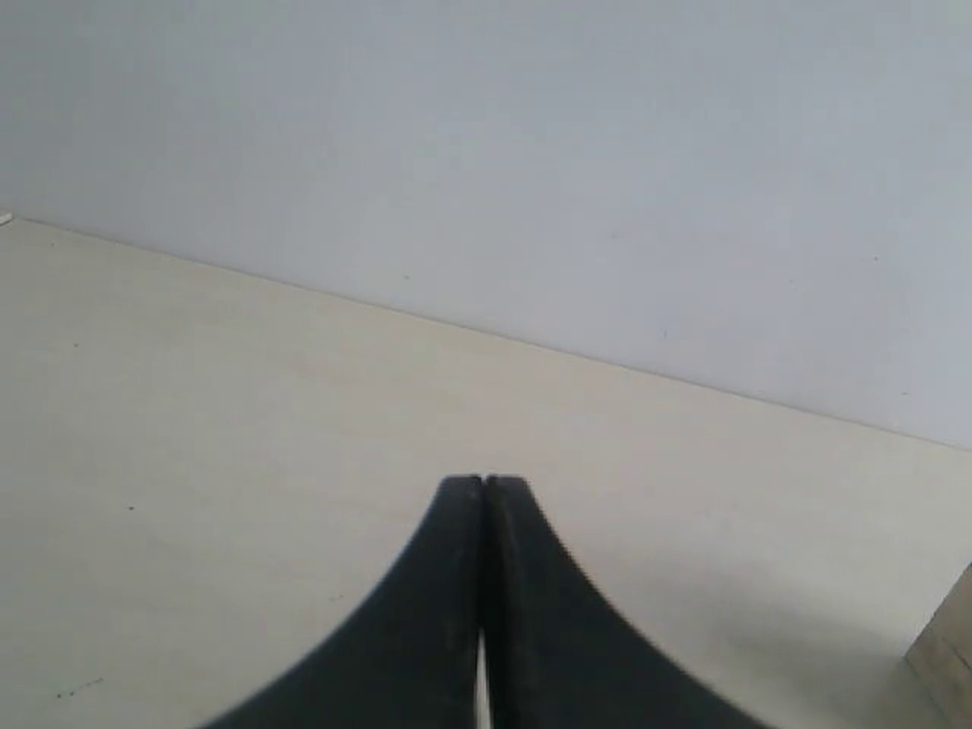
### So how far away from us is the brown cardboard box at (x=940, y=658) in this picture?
About 43 centimetres

